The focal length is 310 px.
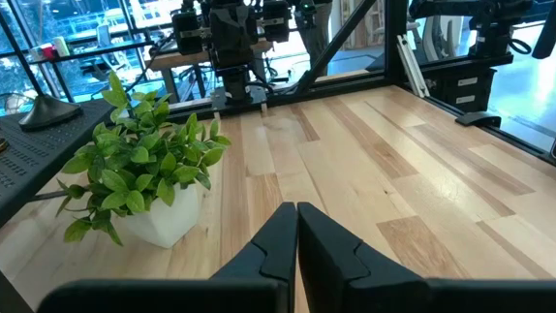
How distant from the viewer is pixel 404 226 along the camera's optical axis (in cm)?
33.4

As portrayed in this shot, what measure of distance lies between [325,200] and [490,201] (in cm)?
18.1

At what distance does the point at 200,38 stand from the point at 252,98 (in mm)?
223

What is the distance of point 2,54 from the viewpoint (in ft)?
12.62

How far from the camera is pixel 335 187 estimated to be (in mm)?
417

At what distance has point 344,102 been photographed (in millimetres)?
709

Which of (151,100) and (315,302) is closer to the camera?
(315,302)

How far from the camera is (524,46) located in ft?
2.58

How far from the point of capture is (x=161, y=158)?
286 millimetres

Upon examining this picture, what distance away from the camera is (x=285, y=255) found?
6.8cm

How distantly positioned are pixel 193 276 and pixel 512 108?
123.05 inches

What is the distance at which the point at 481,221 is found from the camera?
324 millimetres

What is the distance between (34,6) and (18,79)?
95.7 centimetres

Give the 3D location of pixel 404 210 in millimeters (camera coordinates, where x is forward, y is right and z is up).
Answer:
(356, 142, -61)

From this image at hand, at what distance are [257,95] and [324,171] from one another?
0.36 meters

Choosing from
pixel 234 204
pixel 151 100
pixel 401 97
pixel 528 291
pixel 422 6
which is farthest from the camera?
pixel 422 6

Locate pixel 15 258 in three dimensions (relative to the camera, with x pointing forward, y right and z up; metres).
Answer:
(0.374, -0.327, -0.127)

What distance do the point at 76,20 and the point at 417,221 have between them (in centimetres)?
474.8

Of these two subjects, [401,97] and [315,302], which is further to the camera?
[401,97]

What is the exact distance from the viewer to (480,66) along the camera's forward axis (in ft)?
2.55

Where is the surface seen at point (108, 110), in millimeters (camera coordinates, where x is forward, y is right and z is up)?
(379, -208, 56)

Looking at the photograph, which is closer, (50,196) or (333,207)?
(333,207)

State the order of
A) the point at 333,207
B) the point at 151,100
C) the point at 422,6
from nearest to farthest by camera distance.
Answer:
the point at 151,100, the point at 333,207, the point at 422,6
